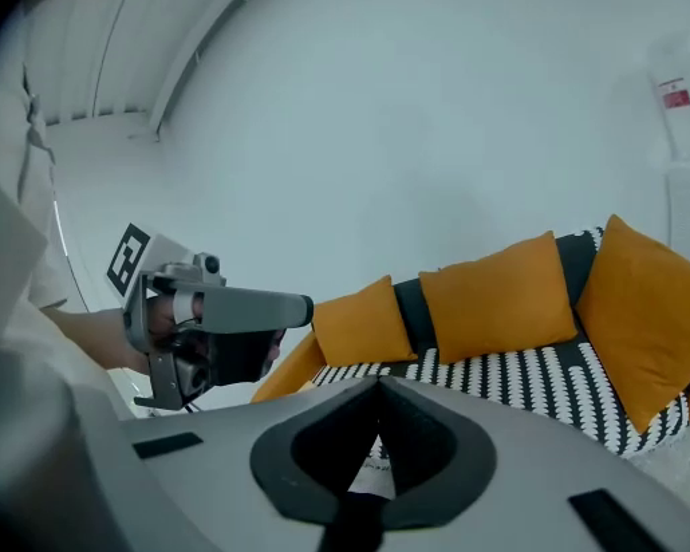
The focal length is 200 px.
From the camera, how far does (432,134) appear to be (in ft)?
2.116

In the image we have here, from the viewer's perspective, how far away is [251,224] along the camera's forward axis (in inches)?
51.75

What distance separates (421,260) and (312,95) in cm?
94.9

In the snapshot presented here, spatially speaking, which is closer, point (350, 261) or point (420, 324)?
point (420, 324)

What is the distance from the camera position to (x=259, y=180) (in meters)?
1.130

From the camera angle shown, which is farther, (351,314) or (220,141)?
(220,141)

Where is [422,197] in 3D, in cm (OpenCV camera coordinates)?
(31.7, -33.1, 76.9)

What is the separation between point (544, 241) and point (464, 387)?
591 millimetres

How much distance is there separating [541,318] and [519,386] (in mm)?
246

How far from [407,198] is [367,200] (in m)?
0.186

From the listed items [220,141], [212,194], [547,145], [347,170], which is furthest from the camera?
[212,194]

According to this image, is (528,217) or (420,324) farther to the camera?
(420,324)

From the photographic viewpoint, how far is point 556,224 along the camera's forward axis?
1.738 feet

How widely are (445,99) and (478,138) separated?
20.0cm

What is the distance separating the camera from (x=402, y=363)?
2.794 ft

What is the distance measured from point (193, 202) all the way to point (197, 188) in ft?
0.575

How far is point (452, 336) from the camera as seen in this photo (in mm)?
689

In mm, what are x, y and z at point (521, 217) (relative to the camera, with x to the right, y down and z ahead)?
(688, -237, 599)

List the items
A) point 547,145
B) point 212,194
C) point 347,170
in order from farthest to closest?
point 212,194 → point 347,170 → point 547,145

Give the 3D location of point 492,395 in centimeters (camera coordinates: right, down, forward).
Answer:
(44.9, 38.3, 47.5)

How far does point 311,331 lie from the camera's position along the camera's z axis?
4.356 feet

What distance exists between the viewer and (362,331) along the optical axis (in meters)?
0.921

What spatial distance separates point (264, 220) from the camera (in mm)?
1241
